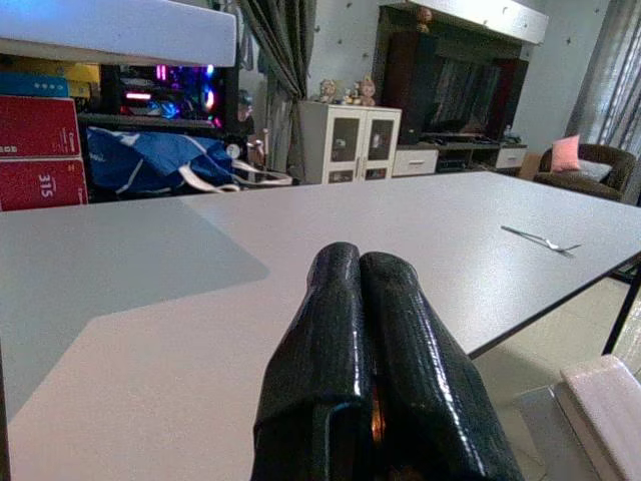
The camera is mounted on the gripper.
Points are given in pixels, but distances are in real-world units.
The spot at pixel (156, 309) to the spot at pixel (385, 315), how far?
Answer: approx. 46.7 centimetres
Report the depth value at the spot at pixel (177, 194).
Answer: approx. 100.2 centimetres
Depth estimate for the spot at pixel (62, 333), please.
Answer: approx. 42.4 centimetres
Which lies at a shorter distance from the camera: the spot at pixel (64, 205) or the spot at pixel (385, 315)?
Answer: the spot at pixel (385, 315)
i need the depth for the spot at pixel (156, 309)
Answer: approx. 48.4 centimetres
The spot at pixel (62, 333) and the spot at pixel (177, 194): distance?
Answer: approx. 62.0 centimetres
